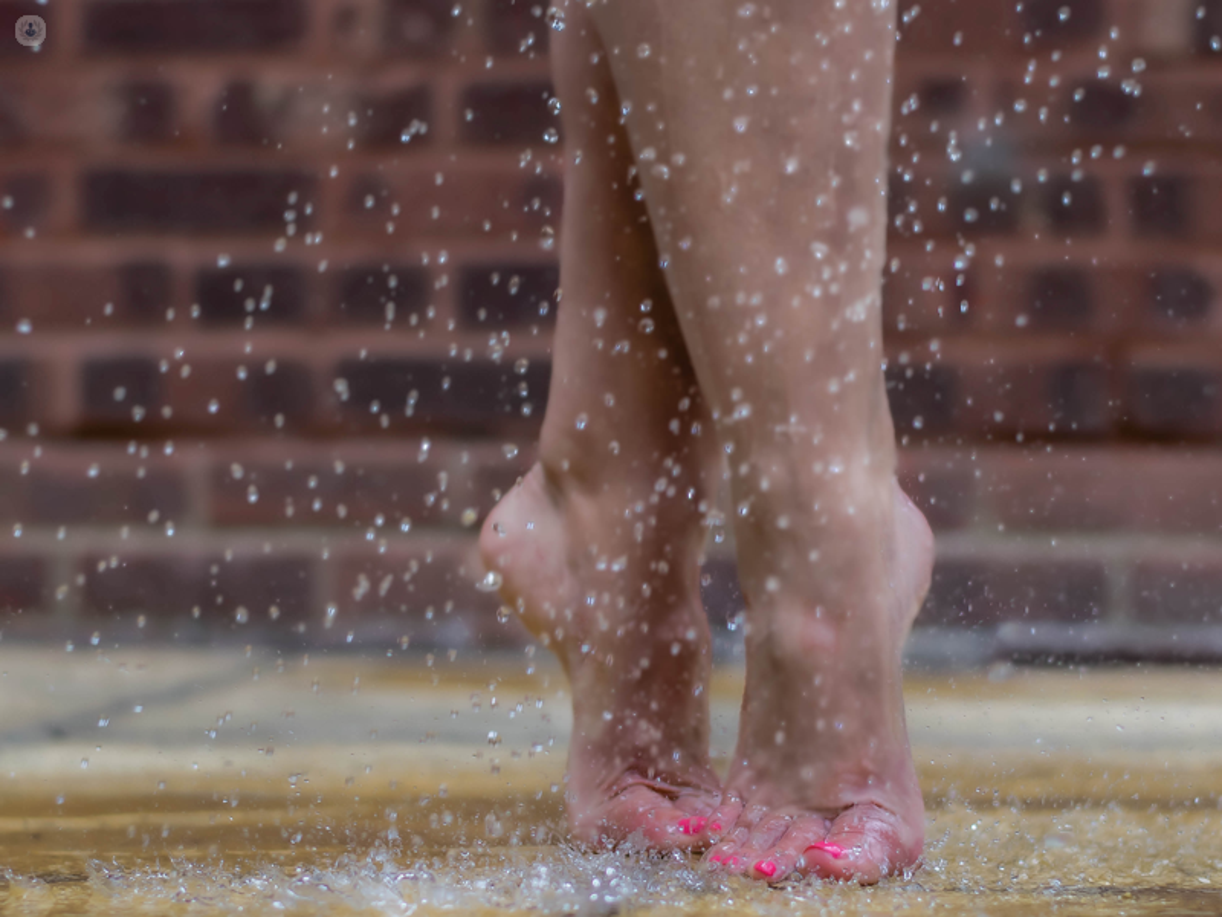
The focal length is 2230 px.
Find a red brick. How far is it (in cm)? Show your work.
Position in the image: (338, 489)
Edges: (210, 492), (466, 489)
Size in the image = √((466 − 210)² + (492 − 489)²) = 256 px
Physical size ≈ 20.5 cm
Distance = focal length × physical size / size in the image = 2230 × 20.5 / 256 = 178.6 cm
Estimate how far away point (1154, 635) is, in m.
1.733
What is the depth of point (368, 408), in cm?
178.4
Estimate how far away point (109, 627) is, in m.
1.779
